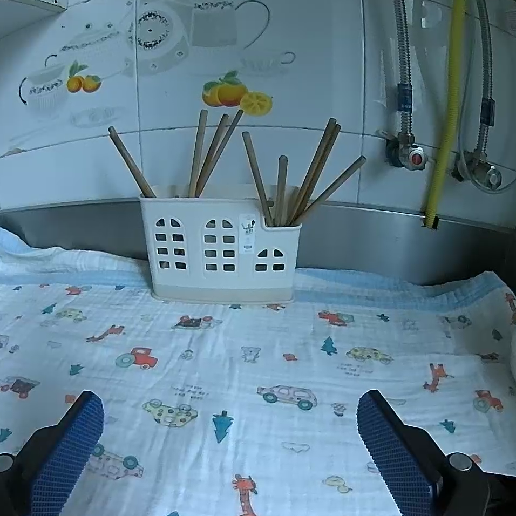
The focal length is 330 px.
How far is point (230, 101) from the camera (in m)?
0.407
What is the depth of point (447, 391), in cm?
28.2
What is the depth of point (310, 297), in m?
0.448
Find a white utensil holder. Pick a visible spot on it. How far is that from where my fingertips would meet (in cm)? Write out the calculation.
Where the fingertips would meet: at (230, 394), depth ≈ 12.9 cm
White utensil holder: at (212, 249), depth ≈ 39.5 cm
Ahead = object depth - fingertip depth = 39.5 - 12.9 = 26.6 cm
Right of the fingertips ≈ -2.0 cm
Down from the fingertips ≈ -10.1 cm
Straight-line distance = √(ahead² + right² + down²) = √(26.6² + (-2.0)² + (-10.1)²) = 28.5 cm
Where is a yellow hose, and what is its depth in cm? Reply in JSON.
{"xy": [455, 80], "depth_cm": 29.1}
